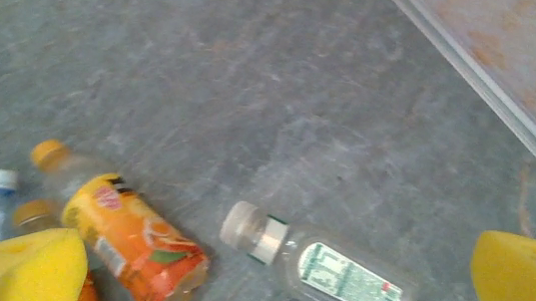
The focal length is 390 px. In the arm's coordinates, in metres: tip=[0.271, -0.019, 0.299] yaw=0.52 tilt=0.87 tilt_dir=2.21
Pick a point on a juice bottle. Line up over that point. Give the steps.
Juice bottle: pixel (32, 216)
Spot straight below the gripper: (319, 264)
Error right in the picture ≈ -0.265 m
Error up in the picture ≈ 0.040 m
Picture right, in the arm's axes = (cos(yaw), sin(yaw)) = (cos(0.52), sin(0.52)) = (0.868, 0.497)
Picture up, in the arm's axes = (-sin(yaw), cos(yaw)) = (-0.497, 0.868)
Move = error right * picture right + error up * picture up = -0.265 * (0.868, 0.497) + 0.040 * (-0.497, 0.868) = (-0.250, -0.097) m
New position = tip + move = (0.271, -0.019) + (-0.250, -0.097) = (0.021, -0.116) m
Distance to move = sqrt((-0.250)^2 + (-0.097)^2) = 0.268 m
Lined up to begin with (within 0.02 m)? 0.268 >= 0.02, so no
